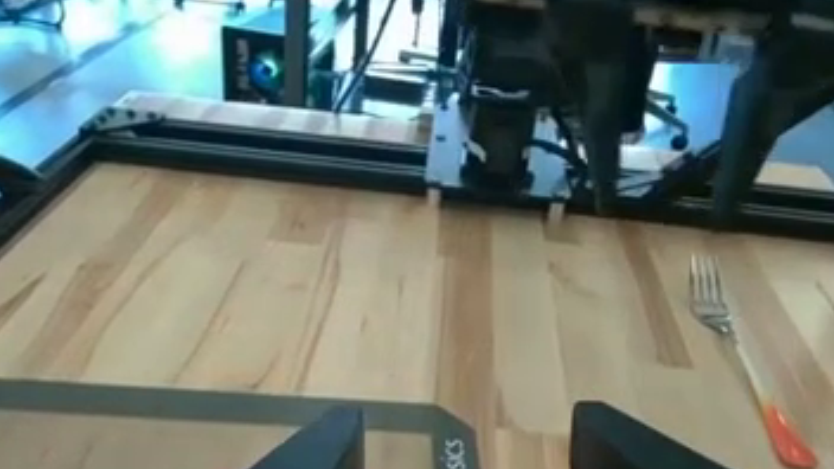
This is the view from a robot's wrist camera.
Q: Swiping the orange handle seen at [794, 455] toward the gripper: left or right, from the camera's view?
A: left
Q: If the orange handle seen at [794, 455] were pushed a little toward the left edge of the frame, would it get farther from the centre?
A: no
